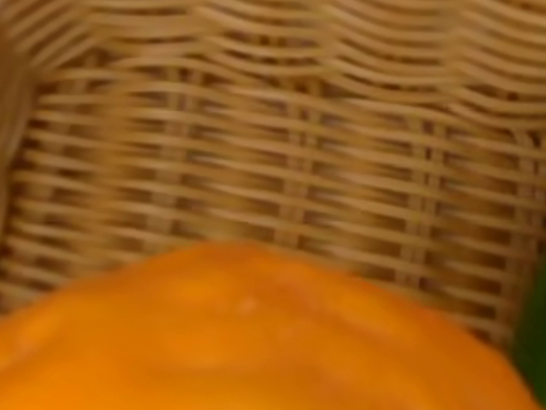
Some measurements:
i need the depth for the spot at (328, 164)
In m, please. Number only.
0.246
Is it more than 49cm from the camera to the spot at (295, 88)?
No.
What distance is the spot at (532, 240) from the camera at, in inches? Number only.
9.7
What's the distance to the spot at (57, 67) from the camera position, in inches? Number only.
9.8
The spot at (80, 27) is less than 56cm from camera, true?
Yes.
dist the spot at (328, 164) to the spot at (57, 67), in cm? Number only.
6.8
